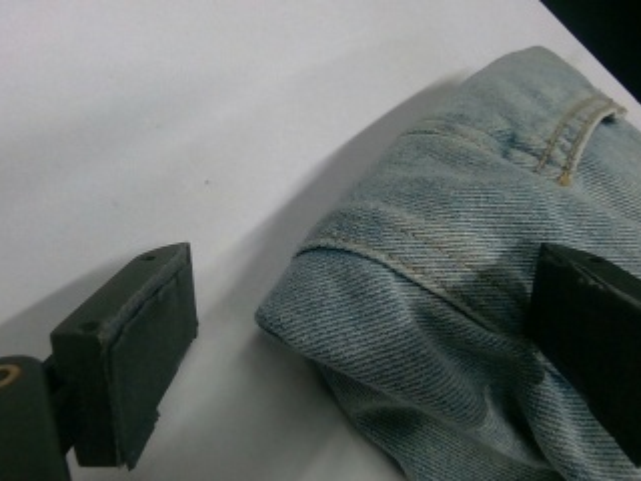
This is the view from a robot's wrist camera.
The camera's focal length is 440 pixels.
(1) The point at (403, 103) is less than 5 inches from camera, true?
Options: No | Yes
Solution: No
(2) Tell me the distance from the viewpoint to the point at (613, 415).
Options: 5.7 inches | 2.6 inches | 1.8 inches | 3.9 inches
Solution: 2.6 inches
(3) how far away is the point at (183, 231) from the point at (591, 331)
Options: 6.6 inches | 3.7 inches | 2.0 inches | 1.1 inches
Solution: 3.7 inches
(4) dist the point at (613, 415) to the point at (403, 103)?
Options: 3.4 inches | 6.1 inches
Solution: 6.1 inches
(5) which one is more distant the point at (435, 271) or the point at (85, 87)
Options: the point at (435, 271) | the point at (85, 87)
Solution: the point at (85, 87)
